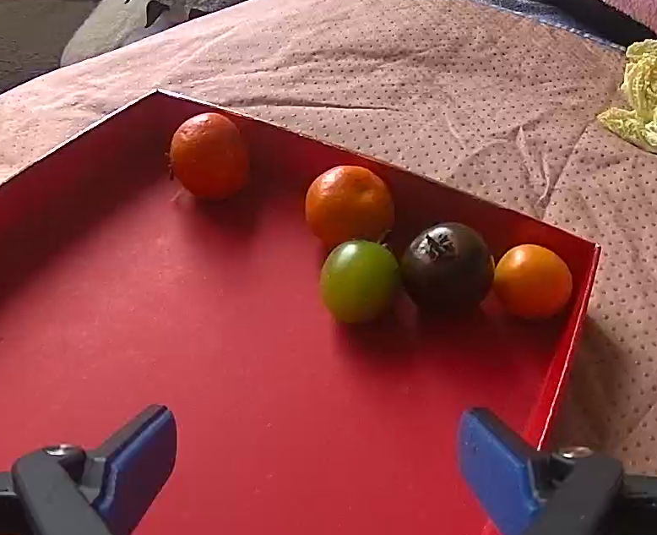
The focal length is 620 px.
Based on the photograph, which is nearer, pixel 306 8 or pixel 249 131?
pixel 249 131

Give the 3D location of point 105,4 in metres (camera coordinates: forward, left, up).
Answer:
(0.907, 0.356, 0.422)

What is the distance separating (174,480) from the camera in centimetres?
19.5

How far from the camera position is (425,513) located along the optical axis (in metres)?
0.192

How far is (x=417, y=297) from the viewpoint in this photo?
0.244m

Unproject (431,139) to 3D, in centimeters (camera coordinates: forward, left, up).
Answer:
(34.8, -5.8, 7.2)

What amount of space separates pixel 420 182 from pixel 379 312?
0.067 m

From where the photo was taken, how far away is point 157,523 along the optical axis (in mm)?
184

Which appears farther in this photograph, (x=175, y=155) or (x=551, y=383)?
(x=175, y=155)

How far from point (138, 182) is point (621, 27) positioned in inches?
15.18

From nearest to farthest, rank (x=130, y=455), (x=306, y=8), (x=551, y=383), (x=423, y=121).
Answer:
(x=130, y=455) → (x=551, y=383) → (x=423, y=121) → (x=306, y=8)

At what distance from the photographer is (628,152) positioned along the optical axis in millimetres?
336

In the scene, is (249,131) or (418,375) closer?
(418,375)

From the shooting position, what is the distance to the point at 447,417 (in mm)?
220

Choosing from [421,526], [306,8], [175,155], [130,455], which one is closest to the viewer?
[130,455]

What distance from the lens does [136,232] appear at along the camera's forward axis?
0.284 metres

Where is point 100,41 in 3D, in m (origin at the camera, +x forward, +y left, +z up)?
(0.875, 0.344, 0.344)

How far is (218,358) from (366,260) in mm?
67

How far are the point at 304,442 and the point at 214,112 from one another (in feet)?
0.582

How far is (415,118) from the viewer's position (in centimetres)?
36.5

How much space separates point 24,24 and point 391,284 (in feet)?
3.244

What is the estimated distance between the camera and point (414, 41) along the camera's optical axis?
0.428m

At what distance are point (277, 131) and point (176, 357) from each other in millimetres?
124
